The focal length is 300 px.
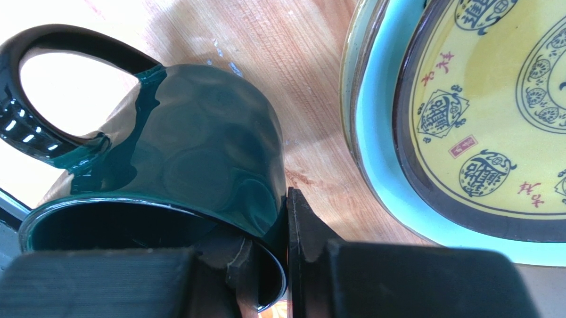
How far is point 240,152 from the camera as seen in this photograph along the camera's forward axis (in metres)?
0.10

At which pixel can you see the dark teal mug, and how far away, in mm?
(187, 153), 92 mm

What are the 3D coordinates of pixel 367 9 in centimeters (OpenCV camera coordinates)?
(2.9, -5.1, 10.3)

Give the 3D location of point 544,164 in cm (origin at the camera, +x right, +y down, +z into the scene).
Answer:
(11.5, 0.2, 13.6)

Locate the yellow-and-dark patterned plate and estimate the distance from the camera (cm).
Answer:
(491, 97), 12.0 cm

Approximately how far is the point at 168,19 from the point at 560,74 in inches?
6.24

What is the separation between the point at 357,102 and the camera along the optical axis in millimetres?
116

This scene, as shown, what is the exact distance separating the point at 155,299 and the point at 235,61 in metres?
0.13

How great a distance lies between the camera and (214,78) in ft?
0.41

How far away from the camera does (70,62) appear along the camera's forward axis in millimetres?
153

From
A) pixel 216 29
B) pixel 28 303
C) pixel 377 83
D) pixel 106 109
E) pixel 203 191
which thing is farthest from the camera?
pixel 106 109

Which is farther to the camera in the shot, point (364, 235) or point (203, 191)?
point (364, 235)

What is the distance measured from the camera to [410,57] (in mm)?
105

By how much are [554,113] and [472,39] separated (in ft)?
0.16

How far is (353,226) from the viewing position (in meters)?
0.21

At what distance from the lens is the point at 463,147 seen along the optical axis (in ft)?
0.44

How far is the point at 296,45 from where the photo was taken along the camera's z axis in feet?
0.46

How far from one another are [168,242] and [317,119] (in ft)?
0.31

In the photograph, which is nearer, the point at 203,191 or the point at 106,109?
the point at 203,191
